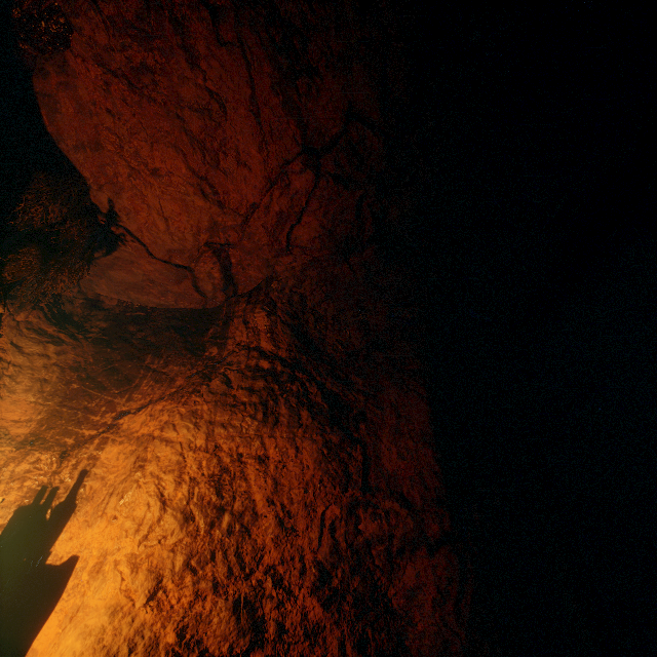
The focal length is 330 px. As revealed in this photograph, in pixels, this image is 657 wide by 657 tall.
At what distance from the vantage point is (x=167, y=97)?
3.13 m

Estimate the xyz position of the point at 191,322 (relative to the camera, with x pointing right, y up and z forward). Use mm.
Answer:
(-2136, 88, 5121)

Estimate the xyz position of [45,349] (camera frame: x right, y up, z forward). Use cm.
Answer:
(-369, -27, 429)

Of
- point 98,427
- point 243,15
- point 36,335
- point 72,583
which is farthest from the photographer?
point 36,335

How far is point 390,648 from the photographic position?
300 centimetres

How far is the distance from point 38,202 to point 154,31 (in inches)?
78.8

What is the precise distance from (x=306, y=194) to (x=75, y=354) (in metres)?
3.79

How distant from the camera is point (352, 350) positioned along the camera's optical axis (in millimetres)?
4707

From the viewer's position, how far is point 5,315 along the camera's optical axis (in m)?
4.00

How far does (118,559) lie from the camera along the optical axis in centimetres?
287

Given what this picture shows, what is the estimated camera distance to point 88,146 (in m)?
3.58

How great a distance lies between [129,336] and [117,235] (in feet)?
4.82

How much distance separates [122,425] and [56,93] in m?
3.60

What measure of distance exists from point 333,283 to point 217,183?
1.89 m

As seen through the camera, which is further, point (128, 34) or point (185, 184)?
point (185, 184)

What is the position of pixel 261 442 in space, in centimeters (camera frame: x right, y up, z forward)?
(-77, -131, 377)

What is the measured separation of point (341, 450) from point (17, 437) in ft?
12.0

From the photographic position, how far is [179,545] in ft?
9.89

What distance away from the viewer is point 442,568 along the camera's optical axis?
323cm

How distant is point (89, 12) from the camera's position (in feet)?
8.91

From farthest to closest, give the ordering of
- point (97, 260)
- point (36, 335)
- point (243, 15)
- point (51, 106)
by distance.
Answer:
point (97, 260), point (36, 335), point (51, 106), point (243, 15)

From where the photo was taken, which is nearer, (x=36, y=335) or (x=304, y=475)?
(x=304, y=475)

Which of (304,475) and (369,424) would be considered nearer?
(304,475)
